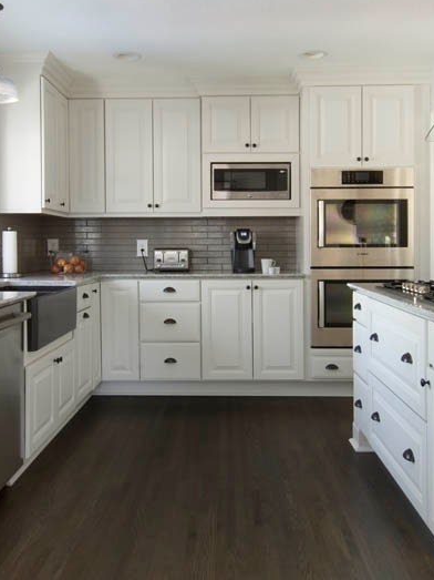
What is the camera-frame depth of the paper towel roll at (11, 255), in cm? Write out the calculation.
Edges: (10, 229), (9, 277)
True size across the line of sight ≈ 32.7 cm
Size in pixels = sqrt((10 - 9)^2 + (277 - 229)^2) = 48 px
Focal length ≈ 500 px
Depth = focal length * true size / size in pixels = 500 * 32.7 / 48 = 340.6 cm
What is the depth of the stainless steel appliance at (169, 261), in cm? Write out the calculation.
Edges: (152, 259), (190, 260)
True size across the line of sight ≈ 31.7 cm
Size in pixels = sqrt((190 - 152)^2 + (260 - 259)^2) = 38 px
Depth = focal length * true size / size in pixels = 500 * 31.7 / 38 = 417.1 cm
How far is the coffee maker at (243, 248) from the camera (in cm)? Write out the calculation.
Edges: (243, 228), (243, 273)
True size across the line of sight ≈ 37.2 cm
Size in pixels = 273 - 228 = 45 px
Depth = focal length * true size / size in pixels = 500 * 37.2 / 45 = 413.3 cm
